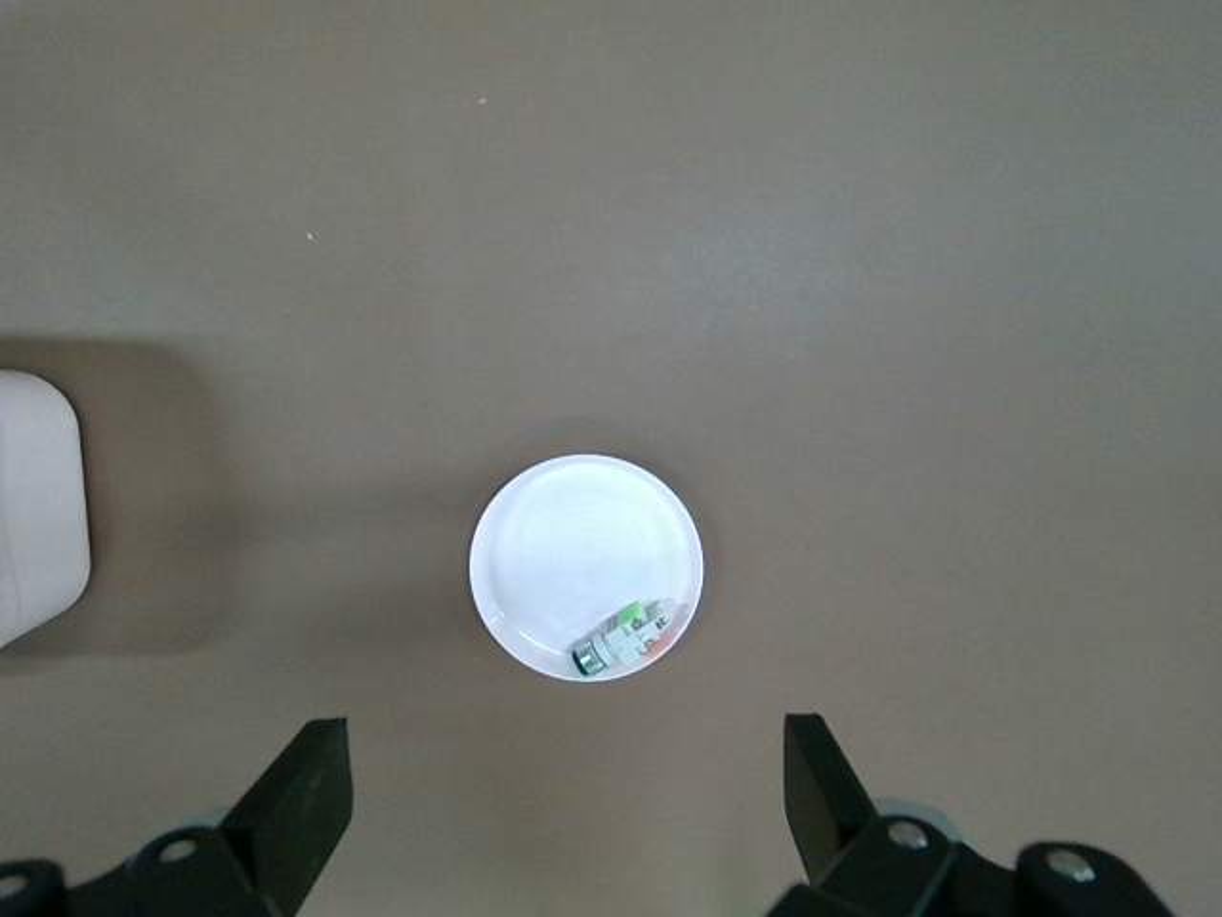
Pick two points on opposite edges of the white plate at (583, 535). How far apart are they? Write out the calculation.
True span ≈ 18.3 cm
Opposite edges: (470, 568), (701, 568)
Apparent span = 701 - 470 = 231 px
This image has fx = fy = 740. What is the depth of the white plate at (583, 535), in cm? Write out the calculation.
Distance = focal length * true span / apparent span = 740 * 18.3 / 231 = 58.6 cm
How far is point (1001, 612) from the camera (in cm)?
60.4
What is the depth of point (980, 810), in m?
0.627
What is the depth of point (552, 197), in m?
0.562
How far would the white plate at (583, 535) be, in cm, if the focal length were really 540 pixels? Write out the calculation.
Distance = focal length * true span / apparent span = 540 * 18.3 / 231 = 42.8 cm
